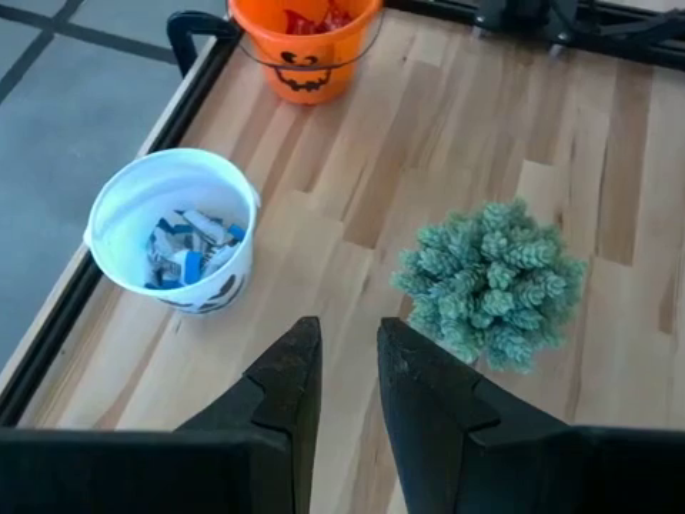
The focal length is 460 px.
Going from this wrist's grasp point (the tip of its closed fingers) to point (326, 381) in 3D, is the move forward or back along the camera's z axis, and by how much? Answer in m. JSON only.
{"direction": "forward", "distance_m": 0.348}

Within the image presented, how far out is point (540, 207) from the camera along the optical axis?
0.55 meters

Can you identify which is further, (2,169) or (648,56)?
(2,169)

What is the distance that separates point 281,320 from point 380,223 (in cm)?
15.7

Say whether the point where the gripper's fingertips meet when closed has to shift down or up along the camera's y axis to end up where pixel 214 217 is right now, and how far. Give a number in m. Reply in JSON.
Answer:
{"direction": "up", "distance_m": 0.062}

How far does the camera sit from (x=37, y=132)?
1637mm

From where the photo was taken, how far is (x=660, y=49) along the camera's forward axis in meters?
0.63

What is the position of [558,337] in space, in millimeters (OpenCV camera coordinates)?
(178, 67, 393)

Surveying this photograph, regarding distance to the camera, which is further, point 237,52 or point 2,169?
point 2,169

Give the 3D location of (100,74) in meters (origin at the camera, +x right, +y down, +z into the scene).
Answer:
(-0.955, -0.718, 1.755)

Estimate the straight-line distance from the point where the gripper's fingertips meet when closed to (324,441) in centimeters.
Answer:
36.0

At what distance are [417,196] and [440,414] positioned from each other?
1.621 feet

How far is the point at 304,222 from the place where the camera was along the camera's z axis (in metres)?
0.53

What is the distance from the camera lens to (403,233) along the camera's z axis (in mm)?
528

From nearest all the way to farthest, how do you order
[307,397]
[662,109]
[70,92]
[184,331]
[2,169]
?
1. [307,397]
2. [184,331]
3. [662,109]
4. [2,169]
5. [70,92]

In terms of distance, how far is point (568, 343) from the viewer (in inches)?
18.86

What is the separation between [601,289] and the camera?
504 mm

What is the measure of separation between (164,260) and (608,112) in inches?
22.29

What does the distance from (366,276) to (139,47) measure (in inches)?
70.59

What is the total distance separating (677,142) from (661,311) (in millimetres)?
230

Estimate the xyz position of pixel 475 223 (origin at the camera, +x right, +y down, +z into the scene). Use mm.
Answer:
(111, -28, 396)

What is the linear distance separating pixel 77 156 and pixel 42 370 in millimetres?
1395

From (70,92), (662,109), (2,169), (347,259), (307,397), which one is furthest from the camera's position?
(70,92)

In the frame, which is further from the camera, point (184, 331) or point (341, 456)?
point (184, 331)

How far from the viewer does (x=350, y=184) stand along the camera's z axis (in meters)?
0.55

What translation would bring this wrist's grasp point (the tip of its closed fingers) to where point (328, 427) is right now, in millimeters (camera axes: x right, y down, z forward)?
(-16, 143, 330)

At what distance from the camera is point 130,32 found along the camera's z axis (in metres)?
1.86
